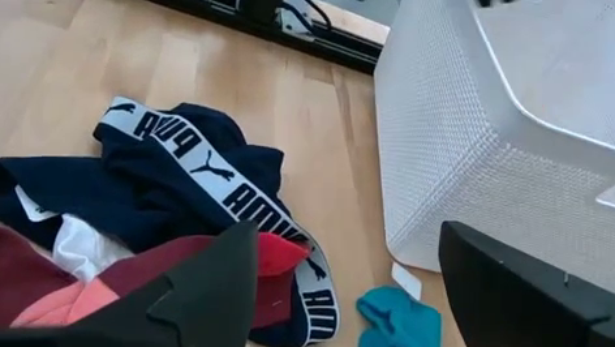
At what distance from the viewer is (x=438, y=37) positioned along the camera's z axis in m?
0.39

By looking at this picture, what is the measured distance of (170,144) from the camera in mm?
332

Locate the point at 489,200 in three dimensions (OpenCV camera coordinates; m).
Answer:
(0.143, 0.021, 0.327)

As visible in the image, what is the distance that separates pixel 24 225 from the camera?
287 millimetres

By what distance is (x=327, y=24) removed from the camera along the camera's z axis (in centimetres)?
61.8

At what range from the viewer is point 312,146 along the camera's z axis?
48.5 centimetres

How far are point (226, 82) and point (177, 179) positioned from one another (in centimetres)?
20.6

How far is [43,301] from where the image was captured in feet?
0.77

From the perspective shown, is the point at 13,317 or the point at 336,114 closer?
the point at 13,317

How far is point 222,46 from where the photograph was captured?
0.54m

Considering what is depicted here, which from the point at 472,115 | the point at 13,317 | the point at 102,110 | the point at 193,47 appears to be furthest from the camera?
the point at 193,47

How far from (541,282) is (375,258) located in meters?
0.36

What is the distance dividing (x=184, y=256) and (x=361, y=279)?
0.18 metres

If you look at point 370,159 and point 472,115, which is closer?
point 472,115

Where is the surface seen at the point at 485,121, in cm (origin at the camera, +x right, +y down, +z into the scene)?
(12.2, -3.5, 28.5)

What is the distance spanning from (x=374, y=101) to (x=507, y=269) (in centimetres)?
54.3

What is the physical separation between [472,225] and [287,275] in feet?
0.54

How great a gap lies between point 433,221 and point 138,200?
24.0 centimetres

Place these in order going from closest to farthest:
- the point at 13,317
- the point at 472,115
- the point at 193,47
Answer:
1. the point at 13,317
2. the point at 472,115
3. the point at 193,47

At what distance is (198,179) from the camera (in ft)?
1.06

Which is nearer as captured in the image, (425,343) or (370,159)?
(425,343)

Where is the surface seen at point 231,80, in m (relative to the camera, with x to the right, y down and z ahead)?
(-0.090, -0.110, 0.499)

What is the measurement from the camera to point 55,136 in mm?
357
